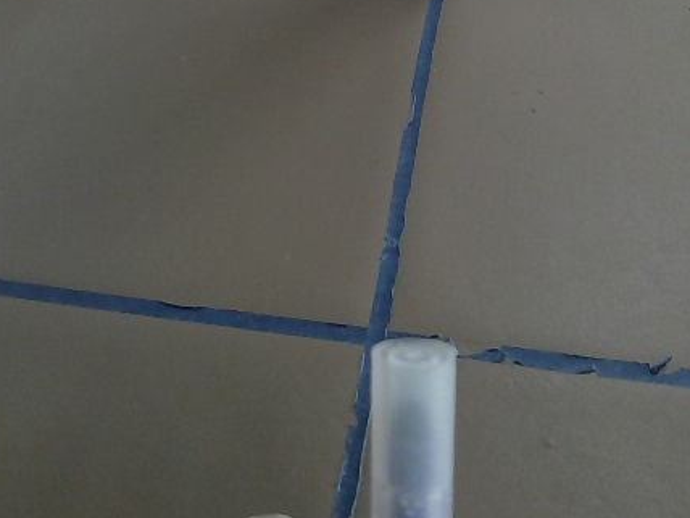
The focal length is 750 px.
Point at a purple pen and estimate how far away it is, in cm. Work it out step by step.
Position in the image: (413, 368)
Endpoints: (371, 467), (452, 467)
Apparent size = 452 − 371 = 81 px
True size ≈ 1.5 cm
Depth = focal length × true size / apparent size = 750 × 1.5 / 81 = 13.9 cm
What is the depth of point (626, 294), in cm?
36.9
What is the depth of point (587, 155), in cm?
44.1
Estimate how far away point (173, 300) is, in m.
0.38
